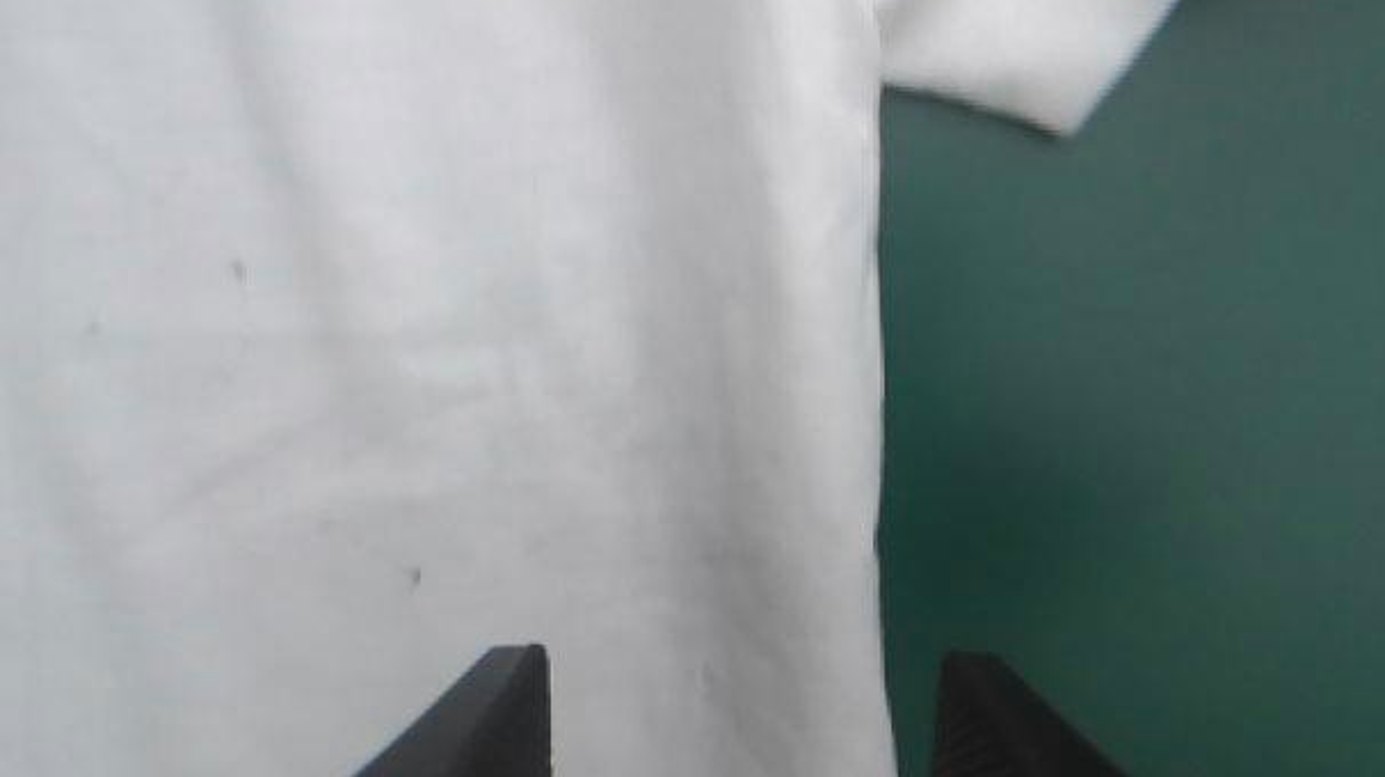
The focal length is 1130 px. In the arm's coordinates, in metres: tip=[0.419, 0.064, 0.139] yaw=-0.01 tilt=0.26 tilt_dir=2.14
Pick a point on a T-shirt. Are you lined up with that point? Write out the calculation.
T-shirt: at (439, 275)
Where the gripper would land: (786, 595)
Error right in the image: about -0.054 m
Error up in the image: about 0.047 m
Image right, in the arm's axes = (cos(yaw), sin(yaw)) = (cos(-0.01), sin(-0.01)) = (1.000, -0.010)
Image up, in the arm's axes = (-sin(yaw), cos(yaw)) = (0.010, 1.000)
Move = error right * image right + error up * image up = -0.054 * (1.000, -0.010) + 0.047 * (0.010, 1.000) = (-0.054, 0.048) m
New position = tip + move = (0.419, 0.064) + (-0.054, 0.048) = (0.365, 0.112) m
Distance to move = sqrt((-0.054)^2 + 0.048^2) = 0.072 m
Lined up (within 0.02 m)? 0.072 >= 0.02, so no
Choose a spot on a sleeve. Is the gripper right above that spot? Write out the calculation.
Sleeve: at (1018, 28)
Where the gripper would land: (786, 595)
Error right in the image: about 0.029 m
Error up in the image: about 0.083 m
Image right, in the arm's axes = (cos(yaw), sin(yaw)) = (cos(-0.01), sin(-0.01)) = (1.000, -0.010)
Image up, in the arm's axes = (-sin(yaw), cos(yaw)) = (0.010, 1.000)
Move = error right * image right + error up * image up = 0.029 * (1.000, -0.010) + 0.083 * (0.010, 1.000) = (0.030, 0.083) m
New position = tip + move = (0.419, 0.064) + (0.030, 0.083) = (0.449, 0.147) m
Distance to move = sqrt(0.030^2 + 0.083^2) = 0.088 m
Lined up (within 0.02 m)? 0.088 >= 0.02, so no
